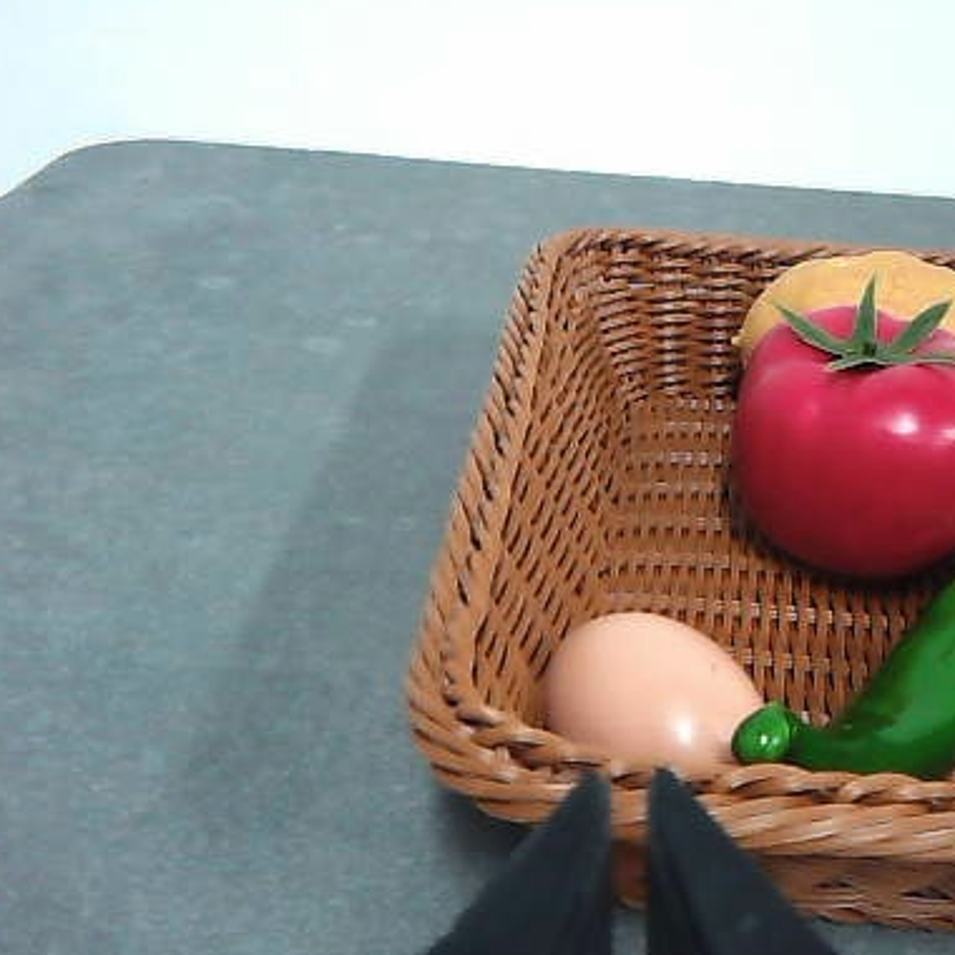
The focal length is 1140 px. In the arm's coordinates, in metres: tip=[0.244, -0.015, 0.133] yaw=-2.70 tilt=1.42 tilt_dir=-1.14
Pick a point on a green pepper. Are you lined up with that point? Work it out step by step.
Green pepper: pixel (953, 657)
Going straight down, the gripper lands: below the picture
Error right in the picture ≈ 0.082 m
Error up in the picture ≈ 0.133 m
Picture right, in the arm's axes = (cos(yaw), sin(yaw)) = (cos(-2.70), sin(-2.70)) = (-0.904, -0.427)
Picture up, in the arm's axes = (-sin(yaw), cos(yaw)) = (0.427, -0.904)
Move = error right × picture right + error up × picture up = 0.082 × (-0.904, -0.427) + 0.133 × (0.427, -0.904) = (-0.017, -0.155) m
New position = tip + move = (0.244, -0.015) + (-0.017, -0.155) = (0.227, -0.170) m
Length of the move = √((-0.017)² + (-0.155)²) = 0.156 m
Lined up (within 0.02 m)? 0.156 ≥ 0.02, so no
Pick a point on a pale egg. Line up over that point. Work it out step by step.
Pale egg: pixel (652, 692)
Going straight down, the gripper lands: below the picture
Error right in the picture ≈ 0.008 m
Error up in the picture ≈ 0.100 m
Picture right, in the arm's axes = (cos(yaw), sin(yaw)) = (cos(-2.70), sin(-2.70)) = (-0.904, -0.427)
Picture up, in the arm's axes = (-sin(yaw), cos(yaw)) = (0.427, -0.904)
Move = error right × picture right + error up × picture up = 0.008 × (-0.904, -0.427) + 0.100 × (0.427, -0.904) = (0.035, -0.094) m
New position = tip + move = (0.244, -0.015) + (0.035, -0.094) = (0.279, -0.109) m
Length of the move = √(0.035² + (-0.094)²) = 0.100 m
Lined up before the move (within 0.02 m)? 0.100 ≥ 0.02, so no
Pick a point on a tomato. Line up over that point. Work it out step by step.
Tomato: pixel (878, 448)
Going straight down, the gripper lands: below the picture
Error right in the picture ≈ 0.068 m
Error up in the picture ≈ 0.182 m
Picture right, in the arm's axes = (cos(yaw), sin(yaw)) = (cos(-2.70), sin(-2.70)) = (-0.904, -0.427)
Picture up, in the arm's axes = (-sin(yaw), cos(yaw)) = (0.427, -0.904)
Move = error right × picture right + error up × picture up = 0.068 × (-0.904, -0.427) + 0.182 × (0.427, -0.904) = (0.016, -0.194) m
New position = tip + move = (0.244, -0.015) + (0.016, -0.194) = (0.260, -0.209) m
Length of the move = √(0.016² + (-0.194)²) = 0.195 m
Lined up before the move (within 0.02 m)? 0.195 ≥ 0.02, so no
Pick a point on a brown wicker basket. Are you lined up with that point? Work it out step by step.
Brown wicker basket: pixel (559, 428)
Going straight down, the gripper lands: below the picture
Error right in the picture ≈ -0.018 m
Error up in the picture ≈ 0.217 m
Picture right, in the arm's axes = (cos(yaw), sin(yaw)) = (cos(-2.70), sin(-2.70)) = (-0.904, -0.427)
Picture up, in the arm's axes = (-sin(yaw), cos(yaw)) = (0.427, -0.904)
Move = error right × picture right + error up × picture up = -0.018 × (-0.904, -0.427) + 0.217 × (0.427, -0.904) = (0.109, -0.188) m
New position = tip + move = (0.244, -0.015) + (0.109, -0.188) = (0.353, -0.203) m
Length of the move = √(0.109² + (-0.188)²) = 0.217 m
Lined up (within 0.02 m)? 0.217 ≥ 0.02, so no
